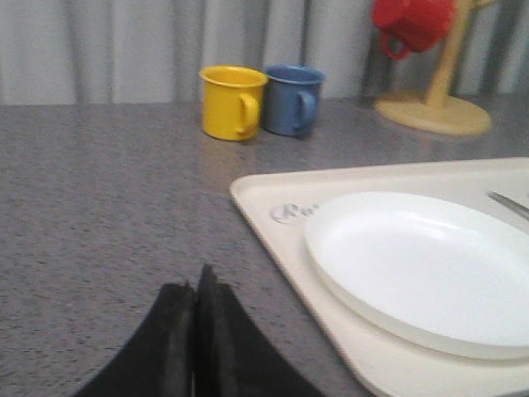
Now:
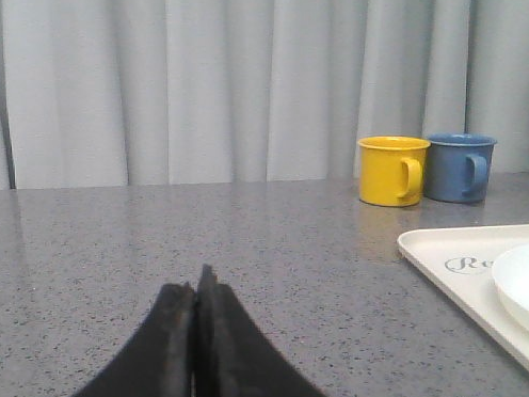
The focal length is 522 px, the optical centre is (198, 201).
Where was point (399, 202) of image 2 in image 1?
[238, 136]
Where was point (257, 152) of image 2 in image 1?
[101, 72]
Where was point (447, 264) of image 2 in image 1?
[271, 212]
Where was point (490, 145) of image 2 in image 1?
[318, 83]
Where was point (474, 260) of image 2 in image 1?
[294, 207]
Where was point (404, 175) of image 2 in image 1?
[242, 112]
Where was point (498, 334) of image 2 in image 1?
[305, 295]
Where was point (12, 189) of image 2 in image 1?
out of view
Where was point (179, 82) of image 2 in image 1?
out of view
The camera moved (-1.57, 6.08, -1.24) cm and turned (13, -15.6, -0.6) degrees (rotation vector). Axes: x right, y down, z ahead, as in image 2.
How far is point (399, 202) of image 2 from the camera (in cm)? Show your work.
Match in image 1: (238, 136)
Lens distortion: small
Corrected for the turn = (238, 136) rotated by (-13, 15.6, 0.6) degrees = (388, 257)
Disparity in y = 257 - 202 = 55 px
Pixels from centre = 257 - 201 = 56 px
Depth = (focal length × move down - pixels from centre × move ahead) / disparity = (522 × 6.08 - 56 × (-1.24)) / 55 = (3173.76 - (-69.44)) / 55 = 3243.2 / 55 = 59.0 cm
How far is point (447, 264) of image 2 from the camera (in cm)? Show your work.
Match in image 1: (271, 212)
Lens distortion: small
Corrected for the turn = (271, 212) rotated by (-13, 15.6, 0.6) degrees = (431, 342)
Disparity in y = 342 - 264 = 78 px
Pixels from centre = 342 - 201 = 141 px
Depth = (focal length × move down - pixels from centre × move ahead) / disparity = (522 × 6.08 - 141 × (-1.24)) / 78 = (3173.76 - (-174.84)) / 78 = 3348.6 / 78 = 42.9 cm
